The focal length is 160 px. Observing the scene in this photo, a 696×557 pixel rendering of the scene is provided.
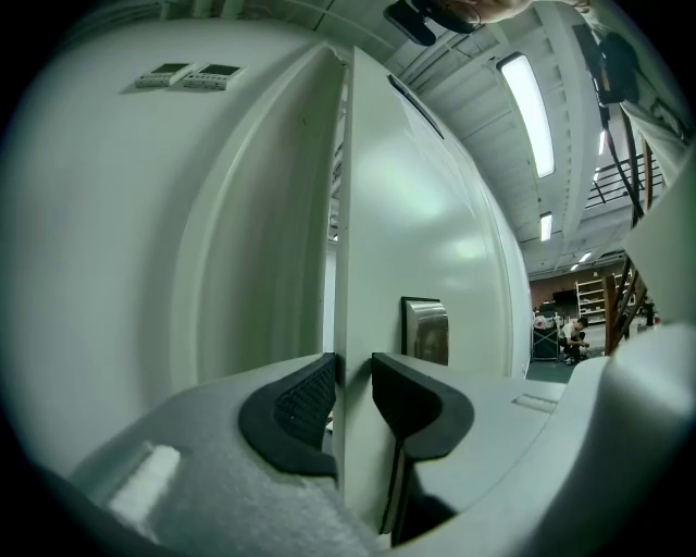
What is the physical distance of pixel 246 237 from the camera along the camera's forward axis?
11.7cm

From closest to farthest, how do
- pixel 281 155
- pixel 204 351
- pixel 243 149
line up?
1. pixel 204 351
2. pixel 243 149
3. pixel 281 155

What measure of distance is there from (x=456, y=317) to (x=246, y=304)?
22.1 centimetres

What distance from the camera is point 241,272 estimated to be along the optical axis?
0.371 feet

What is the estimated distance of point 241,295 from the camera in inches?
4.36

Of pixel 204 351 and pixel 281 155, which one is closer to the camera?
pixel 204 351

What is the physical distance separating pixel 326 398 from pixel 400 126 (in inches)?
14.45

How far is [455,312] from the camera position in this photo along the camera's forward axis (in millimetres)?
178

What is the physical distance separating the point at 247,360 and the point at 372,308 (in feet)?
0.380

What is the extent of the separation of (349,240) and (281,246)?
64 mm

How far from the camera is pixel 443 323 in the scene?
0.144 metres

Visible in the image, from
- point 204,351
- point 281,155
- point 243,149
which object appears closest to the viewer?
point 204,351

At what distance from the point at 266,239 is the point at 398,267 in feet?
0.378

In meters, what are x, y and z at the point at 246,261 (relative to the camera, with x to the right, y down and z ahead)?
(-0.081, -0.011, 0.116)

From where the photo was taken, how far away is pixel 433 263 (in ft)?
0.531

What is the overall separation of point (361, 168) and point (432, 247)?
4.31 inches

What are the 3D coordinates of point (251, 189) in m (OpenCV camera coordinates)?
(-0.088, -0.077, 0.125)

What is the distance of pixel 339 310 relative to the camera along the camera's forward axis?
4.35 inches

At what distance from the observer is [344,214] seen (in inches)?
4.76

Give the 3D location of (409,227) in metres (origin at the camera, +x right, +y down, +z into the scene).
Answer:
(0.058, -0.046, 0.150)

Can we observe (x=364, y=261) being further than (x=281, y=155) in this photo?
No

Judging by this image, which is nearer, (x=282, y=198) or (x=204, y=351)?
(x=204, y=351)

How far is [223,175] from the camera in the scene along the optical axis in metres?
0.111
